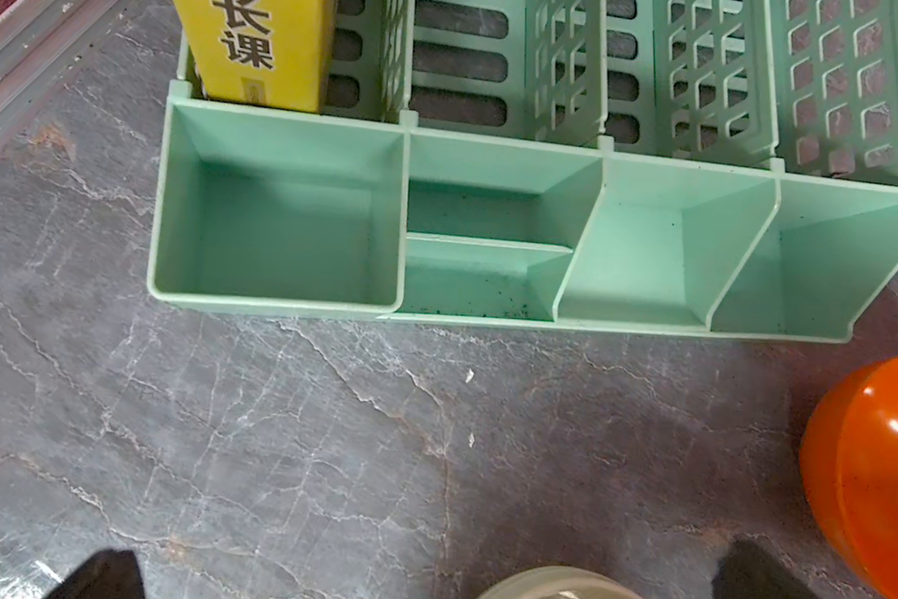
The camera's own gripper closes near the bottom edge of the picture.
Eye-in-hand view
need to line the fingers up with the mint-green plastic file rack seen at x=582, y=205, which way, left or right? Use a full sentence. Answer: Compared with the jaws, the mint-green plastic file rack is off to the right.
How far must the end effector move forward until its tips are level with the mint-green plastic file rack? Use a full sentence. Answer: Along the gripper's pointing direction, the mint-green plastic file rack lies ahead of the fingertips by 16.5 cm.
